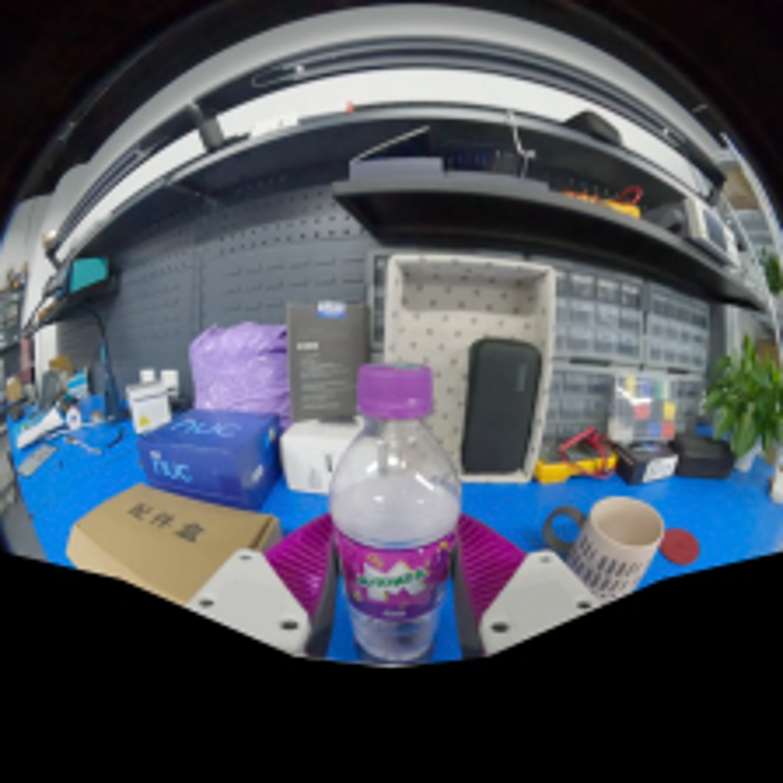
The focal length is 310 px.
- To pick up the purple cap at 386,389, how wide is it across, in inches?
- Approximately 0.7 in
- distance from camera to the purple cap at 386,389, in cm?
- Approximately 10.8 cm
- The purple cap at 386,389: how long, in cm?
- Approximately 2.7 cm
